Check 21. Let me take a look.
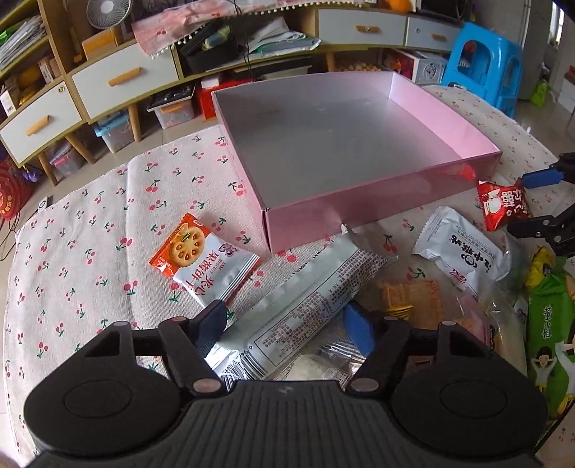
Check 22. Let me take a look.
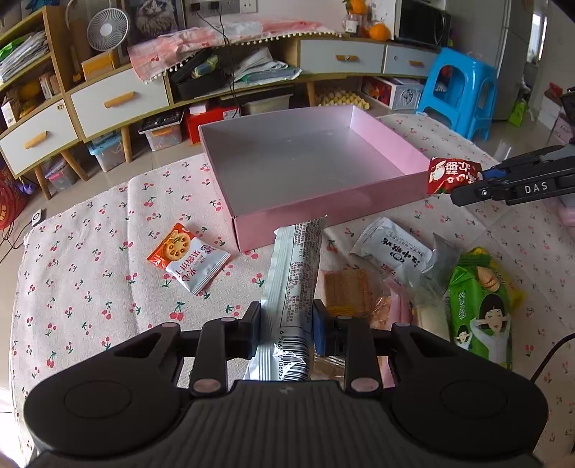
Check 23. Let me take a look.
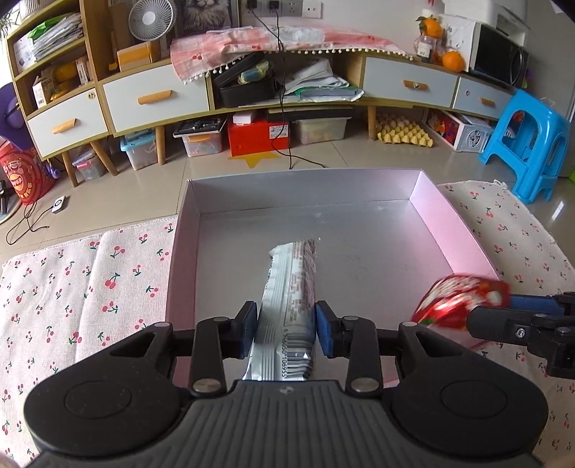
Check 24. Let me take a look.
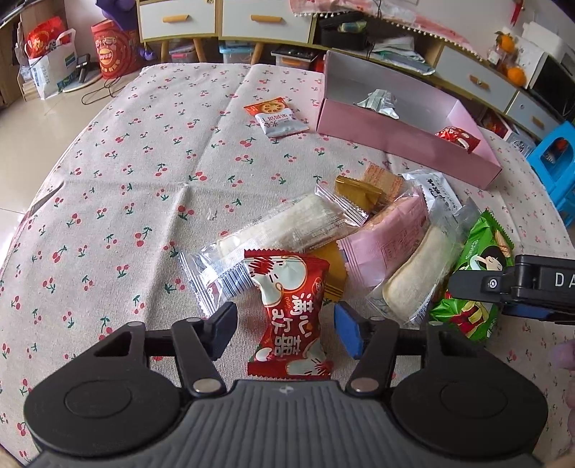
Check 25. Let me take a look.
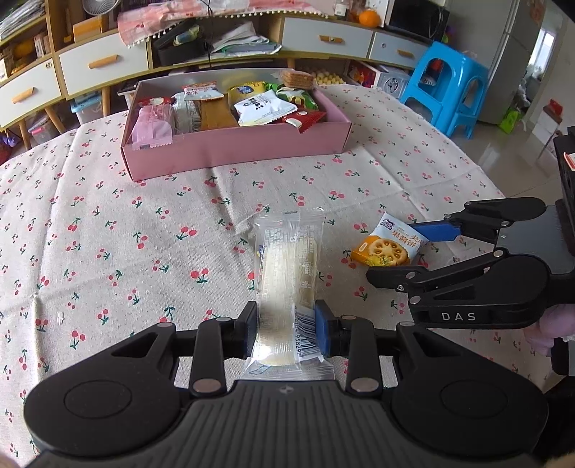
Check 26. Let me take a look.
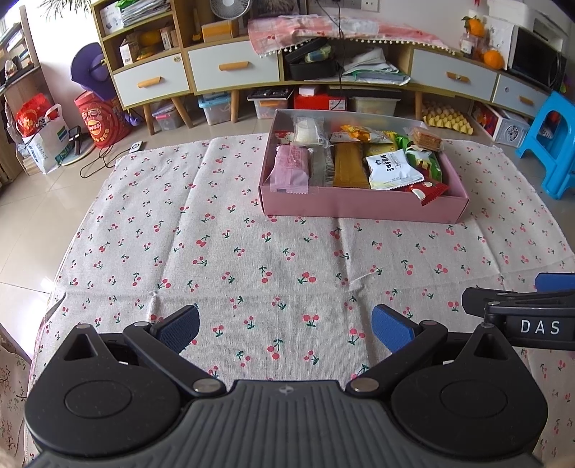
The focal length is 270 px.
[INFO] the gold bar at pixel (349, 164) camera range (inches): 12.3
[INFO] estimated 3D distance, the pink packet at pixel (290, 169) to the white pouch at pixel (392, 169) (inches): 4.7
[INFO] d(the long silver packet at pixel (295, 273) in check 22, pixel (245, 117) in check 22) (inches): 10.9
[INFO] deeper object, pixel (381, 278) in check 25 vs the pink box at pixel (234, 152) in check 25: pink box at pixel (234, 152) in check 25
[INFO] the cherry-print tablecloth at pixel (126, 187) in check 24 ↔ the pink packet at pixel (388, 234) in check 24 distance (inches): 8.9
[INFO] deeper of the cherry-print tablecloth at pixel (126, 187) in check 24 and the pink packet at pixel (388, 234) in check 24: cherry-print tablecloth
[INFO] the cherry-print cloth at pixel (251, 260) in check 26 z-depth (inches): 10.9
